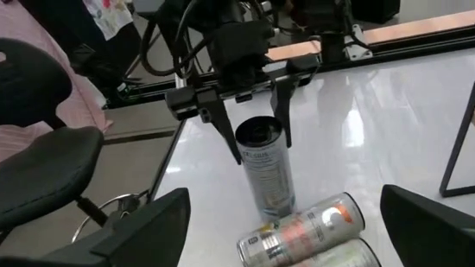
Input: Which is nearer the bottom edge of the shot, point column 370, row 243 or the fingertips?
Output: point column 370, row 243
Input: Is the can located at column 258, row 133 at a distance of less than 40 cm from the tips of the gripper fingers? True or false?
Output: true
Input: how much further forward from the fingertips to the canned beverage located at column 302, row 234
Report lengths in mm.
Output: 178 mm
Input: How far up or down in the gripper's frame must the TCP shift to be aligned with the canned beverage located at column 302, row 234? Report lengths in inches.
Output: down 5.8 in
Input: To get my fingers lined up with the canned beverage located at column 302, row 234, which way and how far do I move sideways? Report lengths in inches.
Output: right 1.5 in
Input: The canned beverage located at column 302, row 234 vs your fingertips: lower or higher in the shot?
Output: lower
